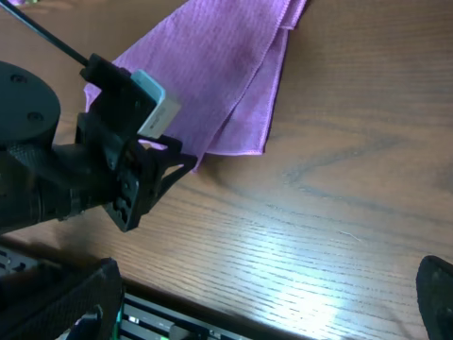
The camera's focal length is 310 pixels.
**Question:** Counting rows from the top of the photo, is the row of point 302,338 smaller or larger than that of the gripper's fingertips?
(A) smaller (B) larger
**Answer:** B

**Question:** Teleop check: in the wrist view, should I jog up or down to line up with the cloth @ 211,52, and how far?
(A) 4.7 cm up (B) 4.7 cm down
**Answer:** A

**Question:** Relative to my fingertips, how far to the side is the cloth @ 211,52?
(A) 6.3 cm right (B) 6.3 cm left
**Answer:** B

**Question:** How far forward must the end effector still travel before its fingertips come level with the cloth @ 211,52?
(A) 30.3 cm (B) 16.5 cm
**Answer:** A

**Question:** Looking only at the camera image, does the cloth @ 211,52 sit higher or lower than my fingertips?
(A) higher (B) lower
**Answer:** A

